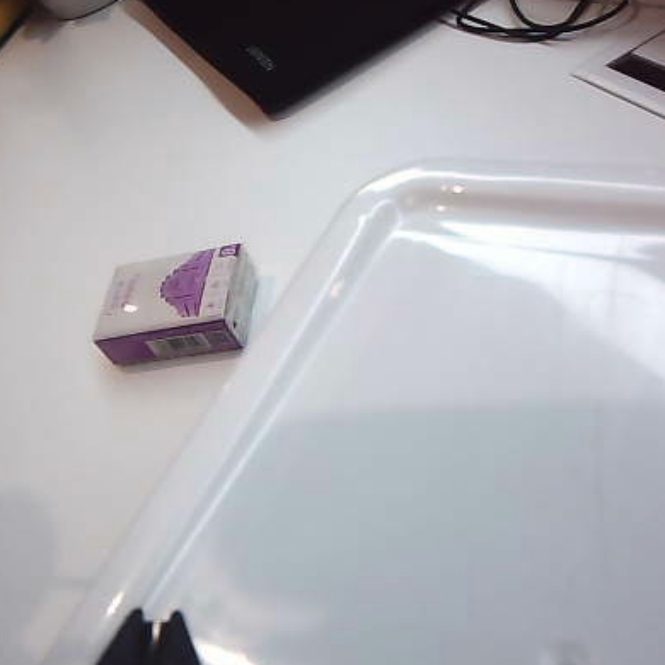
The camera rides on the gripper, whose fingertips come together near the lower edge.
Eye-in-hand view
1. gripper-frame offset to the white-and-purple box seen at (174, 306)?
left 0.025m, down 0.103m, forward 0.272m
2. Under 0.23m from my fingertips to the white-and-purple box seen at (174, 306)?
no
